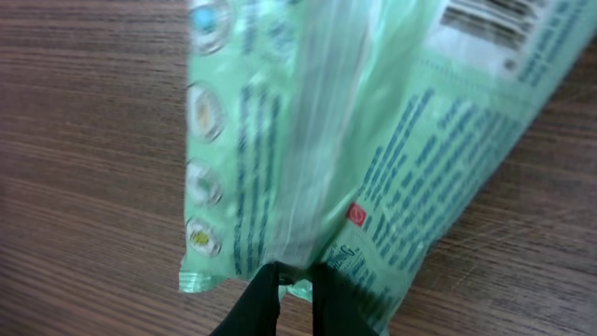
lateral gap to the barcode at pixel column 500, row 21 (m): right 0.05
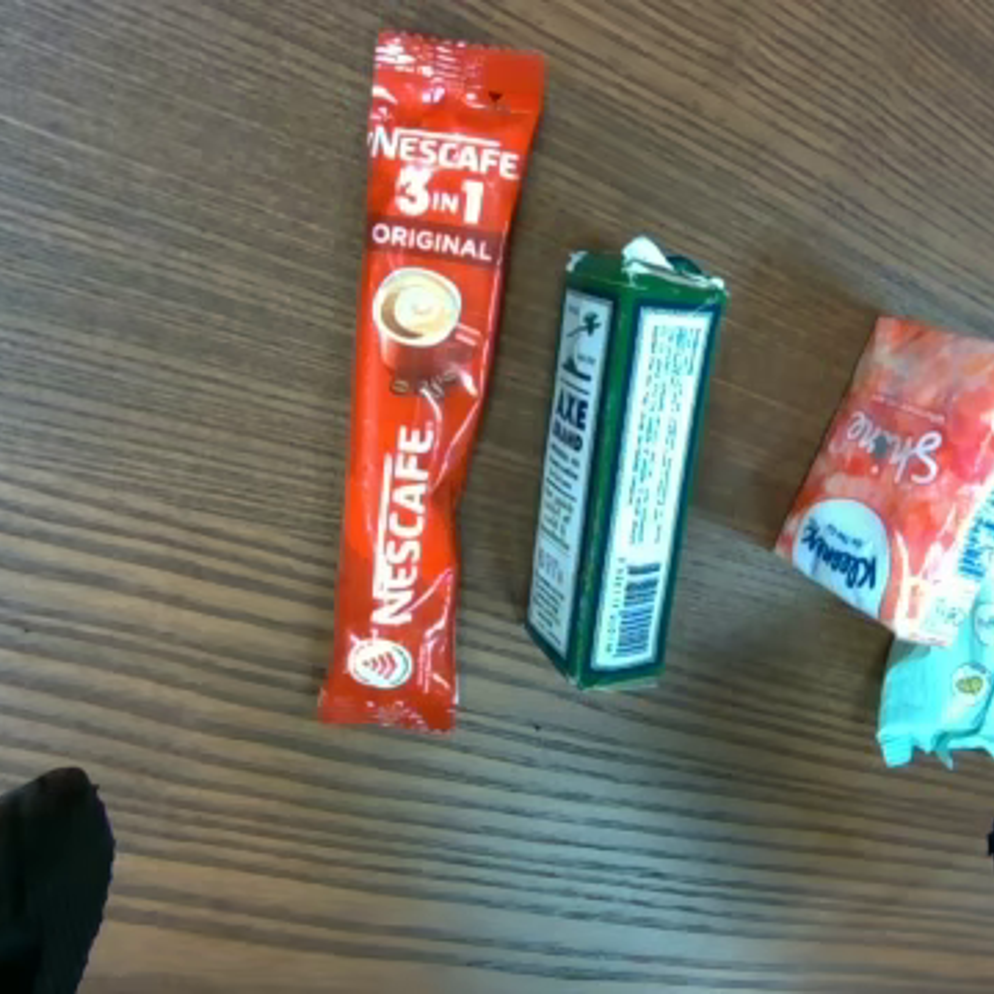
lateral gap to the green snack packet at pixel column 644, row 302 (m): right 0.02
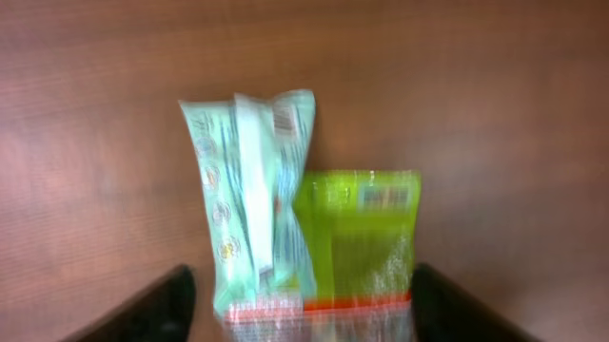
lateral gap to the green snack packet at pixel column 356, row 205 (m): right 0.04
